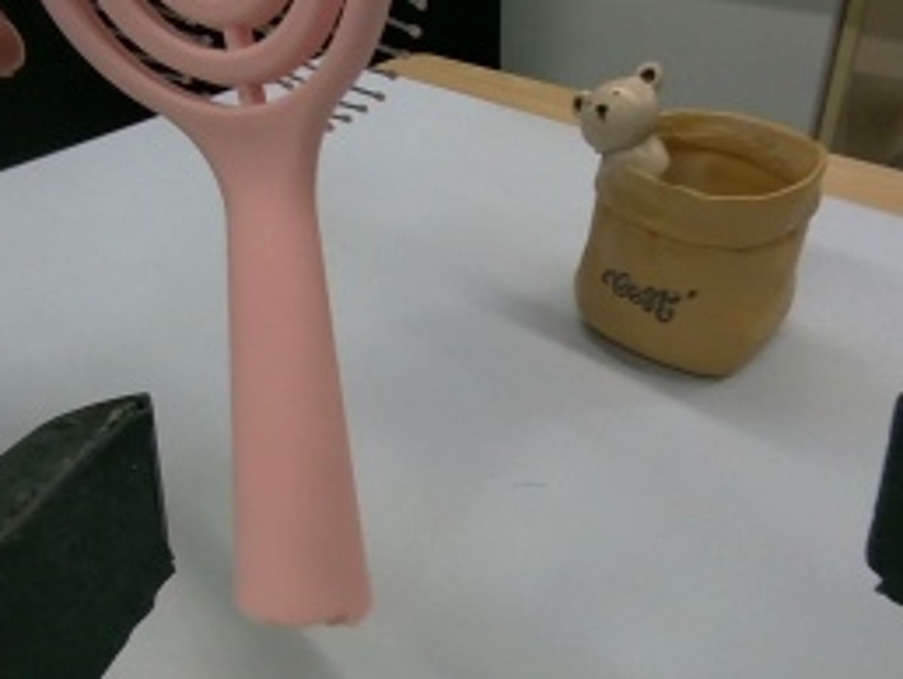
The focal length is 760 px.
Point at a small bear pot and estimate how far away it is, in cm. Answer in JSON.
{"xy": [698, 232], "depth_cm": 25.3}
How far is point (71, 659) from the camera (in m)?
0.072
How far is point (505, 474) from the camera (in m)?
0.262
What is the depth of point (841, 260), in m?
0.345
